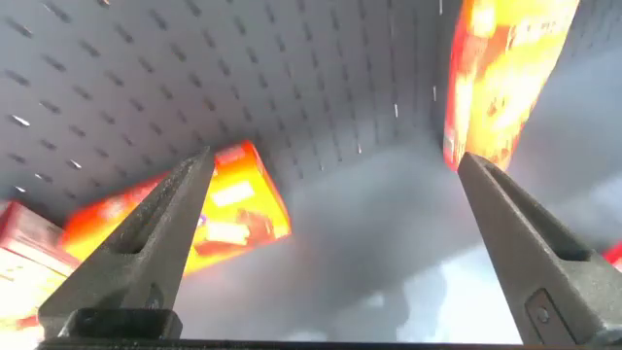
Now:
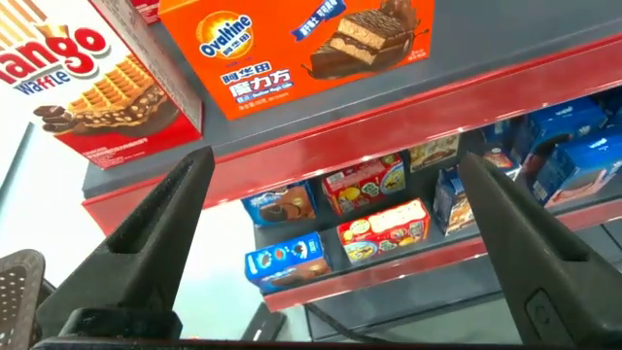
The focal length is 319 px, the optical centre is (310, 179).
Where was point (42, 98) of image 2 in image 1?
out of view
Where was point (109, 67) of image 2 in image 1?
out of view
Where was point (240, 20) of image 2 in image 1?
out of view
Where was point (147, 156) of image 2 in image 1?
out of view
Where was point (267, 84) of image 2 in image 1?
out of view
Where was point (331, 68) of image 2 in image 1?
out of view
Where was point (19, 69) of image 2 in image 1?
out of view
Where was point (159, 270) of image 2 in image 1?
on the gripper
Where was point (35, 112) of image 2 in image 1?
out of view
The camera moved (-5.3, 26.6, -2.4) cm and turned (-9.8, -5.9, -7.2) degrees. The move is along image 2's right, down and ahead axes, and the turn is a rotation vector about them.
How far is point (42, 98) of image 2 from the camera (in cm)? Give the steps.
Same point in image 1: out of view, so can't triangulate
Depth ≈ 22.7 cm
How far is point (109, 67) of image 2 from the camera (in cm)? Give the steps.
Same point in image 1: out of view, so can't triangulate
Depth ≈ 21.5 cm
